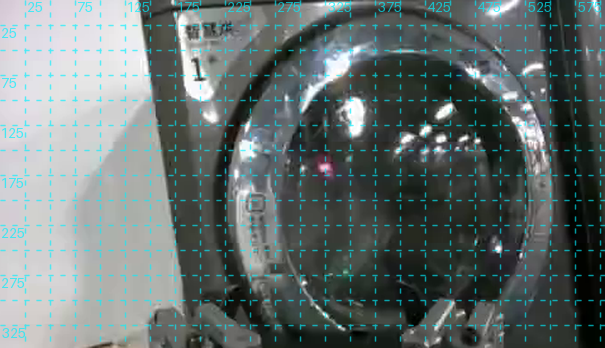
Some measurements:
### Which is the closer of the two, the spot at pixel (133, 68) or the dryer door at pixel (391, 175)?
The dryer door at pixel (391, 175)

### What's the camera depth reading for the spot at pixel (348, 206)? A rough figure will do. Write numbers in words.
Sixty-three centimetres

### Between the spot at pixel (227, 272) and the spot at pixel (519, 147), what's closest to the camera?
The spot at pixel (227, 272)

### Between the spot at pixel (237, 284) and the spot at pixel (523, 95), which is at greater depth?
The spot at pixel (523, 95)

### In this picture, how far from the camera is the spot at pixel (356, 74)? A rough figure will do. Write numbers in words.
Sixty-two centimetres

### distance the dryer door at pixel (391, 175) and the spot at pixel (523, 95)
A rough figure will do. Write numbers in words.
Twenty-five centimetres

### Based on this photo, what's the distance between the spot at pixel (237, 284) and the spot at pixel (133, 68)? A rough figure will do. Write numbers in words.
Ninety-eight centimetres

